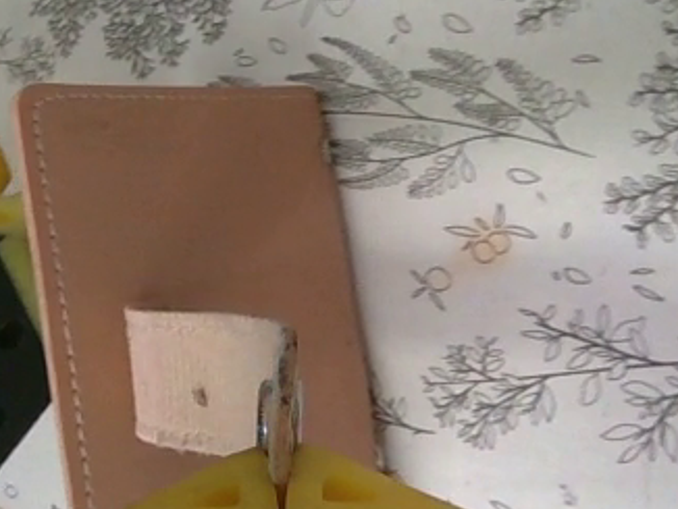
Which is nearer in depth, the spot at pixel (169,63) or the spot at pixel (279,125)?
A: the spot at pixel (169,63)
B: the spot at pixel (279,125)
=> B
Would you say the spot at pixel (481,63) lies more than 10 centimetres from where the camera is?
A: Yes
B: No
=> A
In three-dimensional space, how far apart are the spot at pixel (169,63) and the spot at pixel (481,63)?
A: 4 centimetres
B: 41 centimetres
C: 19 centimetres
D: 9 centimetres
=> D
At what distance from the camera does the spot at pixel (643,308) appear?
A: 36 centimetres
B: 25 centimetres
C: 52 centimetres
D: 17 centimetres
=> D
